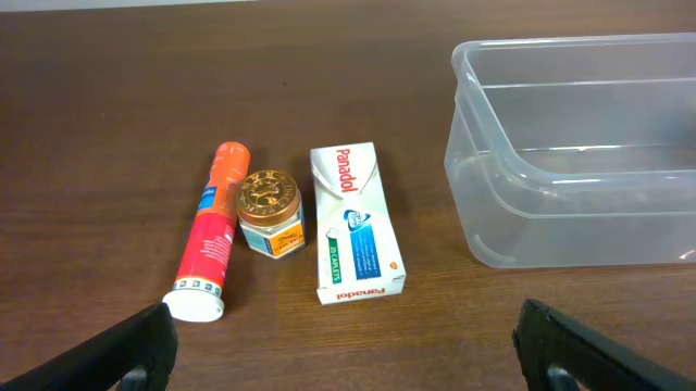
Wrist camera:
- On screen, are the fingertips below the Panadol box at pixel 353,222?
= yes
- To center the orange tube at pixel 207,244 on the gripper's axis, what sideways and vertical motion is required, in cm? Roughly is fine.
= 9 to the left, then 5 down
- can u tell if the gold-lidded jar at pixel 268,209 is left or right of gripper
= left
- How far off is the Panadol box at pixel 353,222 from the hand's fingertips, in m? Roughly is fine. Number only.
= 0.13
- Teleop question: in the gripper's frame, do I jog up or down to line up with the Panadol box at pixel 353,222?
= down
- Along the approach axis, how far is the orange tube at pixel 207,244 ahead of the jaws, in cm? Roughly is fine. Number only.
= 11
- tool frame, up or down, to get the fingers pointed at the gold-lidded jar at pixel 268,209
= down
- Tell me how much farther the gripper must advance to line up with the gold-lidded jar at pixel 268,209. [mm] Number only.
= 121
